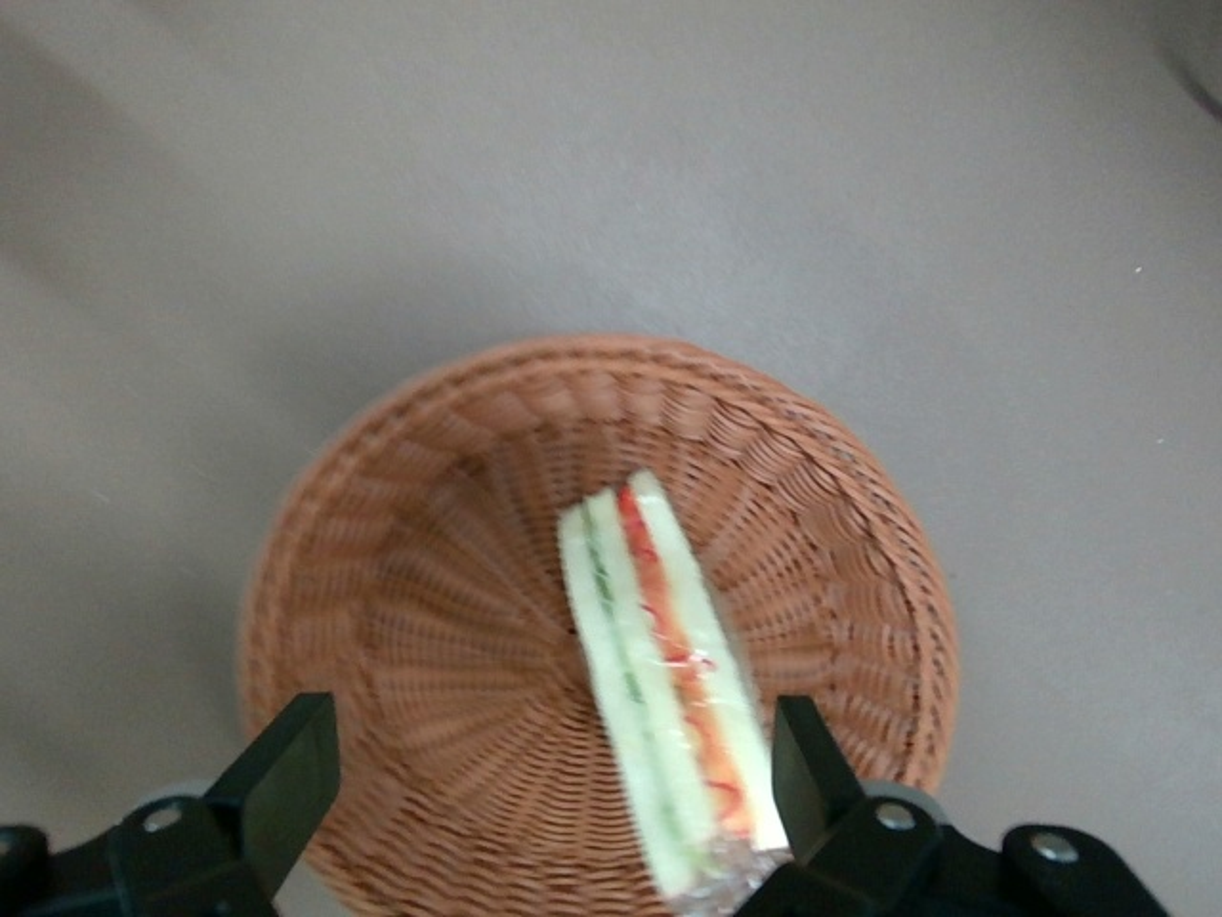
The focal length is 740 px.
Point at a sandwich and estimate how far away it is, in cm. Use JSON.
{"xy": [663, 681], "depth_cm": 25.7}
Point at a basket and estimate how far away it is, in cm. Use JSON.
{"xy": [384, 575], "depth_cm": 33.6}
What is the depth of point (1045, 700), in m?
0.358
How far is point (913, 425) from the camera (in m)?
0.337
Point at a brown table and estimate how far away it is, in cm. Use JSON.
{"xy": [575, 172], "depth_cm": 32.1}
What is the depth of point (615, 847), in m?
0.352
